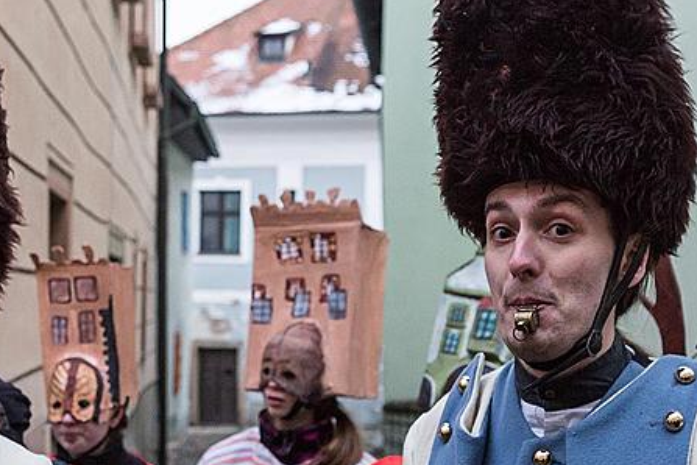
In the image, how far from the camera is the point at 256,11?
117 feet

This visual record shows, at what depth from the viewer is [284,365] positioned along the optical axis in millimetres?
3908

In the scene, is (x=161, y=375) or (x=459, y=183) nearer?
(x=459, y=183)

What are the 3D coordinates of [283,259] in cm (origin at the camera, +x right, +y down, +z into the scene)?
(-21, 9, 422)

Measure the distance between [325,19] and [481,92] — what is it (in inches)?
1299

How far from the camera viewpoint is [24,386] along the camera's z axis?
6399mm

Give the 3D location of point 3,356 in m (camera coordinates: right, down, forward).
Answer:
(-1.49, 0.54, 5.74)

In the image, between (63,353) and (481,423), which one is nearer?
(481,423)

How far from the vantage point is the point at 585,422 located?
2085 millimetres

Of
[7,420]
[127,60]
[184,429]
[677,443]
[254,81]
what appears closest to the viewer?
[677,443]

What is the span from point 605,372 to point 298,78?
30.2 metres

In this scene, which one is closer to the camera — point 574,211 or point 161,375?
point 574,211

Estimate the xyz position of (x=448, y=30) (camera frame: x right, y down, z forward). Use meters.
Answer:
(0.18, -0.36, 2.40)

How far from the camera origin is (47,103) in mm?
7130

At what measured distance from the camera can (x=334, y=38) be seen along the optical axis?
33.4 meters

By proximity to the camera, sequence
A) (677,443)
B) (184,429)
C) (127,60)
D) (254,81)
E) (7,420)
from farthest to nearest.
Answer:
(254,81), (184,429), (127,60), (7,420), (677,443)

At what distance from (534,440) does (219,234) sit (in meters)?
29.3

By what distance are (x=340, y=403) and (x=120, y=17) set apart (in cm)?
951

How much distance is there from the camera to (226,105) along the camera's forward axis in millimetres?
31028

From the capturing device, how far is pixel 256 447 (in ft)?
13.2

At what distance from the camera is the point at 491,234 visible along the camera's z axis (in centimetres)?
226

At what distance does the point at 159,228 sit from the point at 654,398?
1726cm

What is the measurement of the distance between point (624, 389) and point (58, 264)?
2.58m
